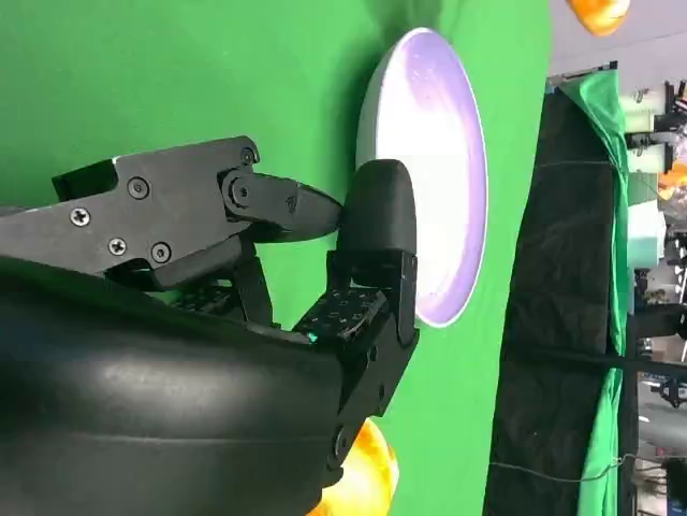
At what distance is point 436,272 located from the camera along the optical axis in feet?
1.122

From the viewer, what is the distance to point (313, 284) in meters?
0.237

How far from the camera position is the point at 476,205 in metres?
0.374

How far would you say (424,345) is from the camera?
14.12 inches

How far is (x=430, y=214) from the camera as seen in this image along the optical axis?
0.337 m

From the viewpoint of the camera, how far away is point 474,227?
0.373 metres
